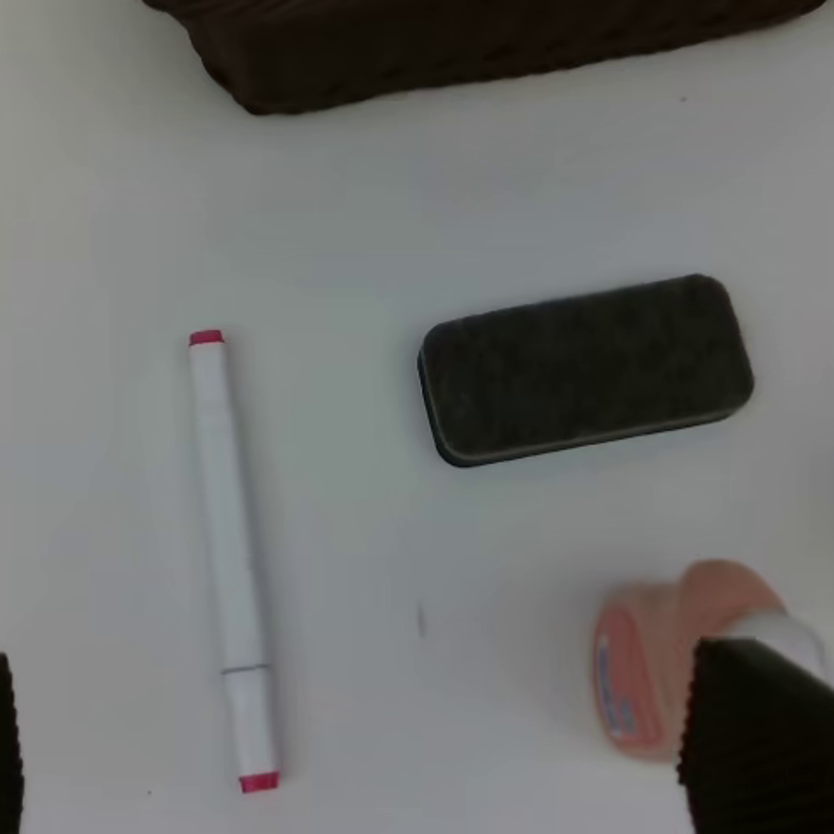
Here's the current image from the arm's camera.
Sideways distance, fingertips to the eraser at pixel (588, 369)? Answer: Probably 8.9 centimetres right.
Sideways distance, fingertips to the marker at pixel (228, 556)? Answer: Probably 3.2 centimetres left.
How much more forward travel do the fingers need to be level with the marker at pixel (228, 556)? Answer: 19.6 centimetres more.
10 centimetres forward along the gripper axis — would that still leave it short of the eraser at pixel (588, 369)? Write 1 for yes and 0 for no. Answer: 1
